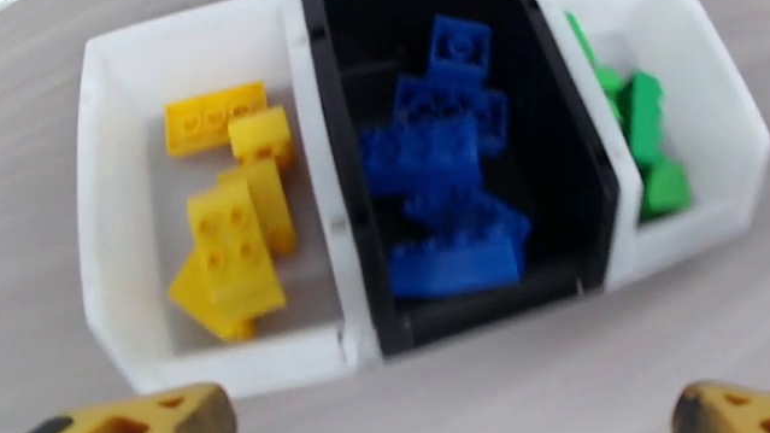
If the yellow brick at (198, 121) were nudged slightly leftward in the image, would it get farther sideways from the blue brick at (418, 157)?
Yes.
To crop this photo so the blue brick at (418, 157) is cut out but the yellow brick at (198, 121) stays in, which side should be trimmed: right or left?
Right.
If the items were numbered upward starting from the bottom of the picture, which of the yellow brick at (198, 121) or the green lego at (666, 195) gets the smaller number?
The green lego.
